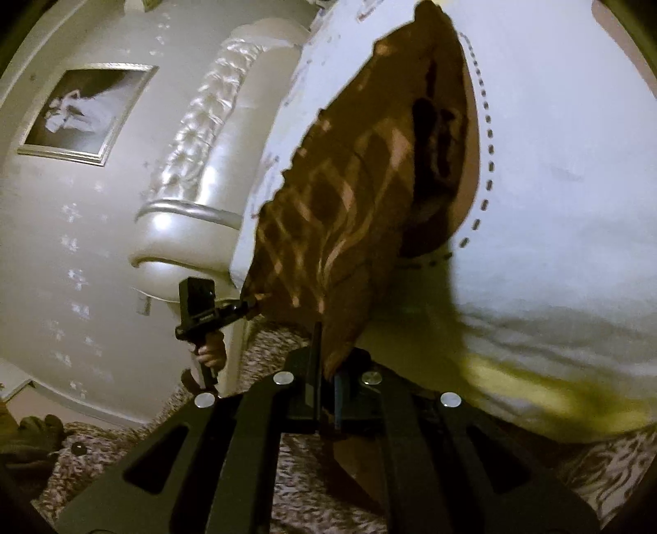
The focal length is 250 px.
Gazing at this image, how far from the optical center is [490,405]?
12.6 cm

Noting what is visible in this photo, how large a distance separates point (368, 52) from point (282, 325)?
50.6 centimetres

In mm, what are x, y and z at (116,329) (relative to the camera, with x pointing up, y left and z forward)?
(-396, 1307, 1102)

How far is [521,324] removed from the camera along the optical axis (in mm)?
89

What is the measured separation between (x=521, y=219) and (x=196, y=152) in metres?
1.349

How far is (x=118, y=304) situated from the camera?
1111 mm

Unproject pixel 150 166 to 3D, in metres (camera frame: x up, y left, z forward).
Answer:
(0.597, 1.091, 1.169)

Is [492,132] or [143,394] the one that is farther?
[143,394]

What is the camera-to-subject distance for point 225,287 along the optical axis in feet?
3.780

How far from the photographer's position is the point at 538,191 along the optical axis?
9.4 centimetres

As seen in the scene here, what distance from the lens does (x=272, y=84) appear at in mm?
1141

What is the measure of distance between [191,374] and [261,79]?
1.476 m

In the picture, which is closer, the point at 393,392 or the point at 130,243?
the point at 393,392

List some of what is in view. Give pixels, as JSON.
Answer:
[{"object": "sheet", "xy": [554, 144]}, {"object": "garment", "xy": [349, 197]}]

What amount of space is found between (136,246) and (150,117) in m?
0.890

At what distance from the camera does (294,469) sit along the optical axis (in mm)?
222

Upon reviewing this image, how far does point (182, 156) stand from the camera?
1053 mm
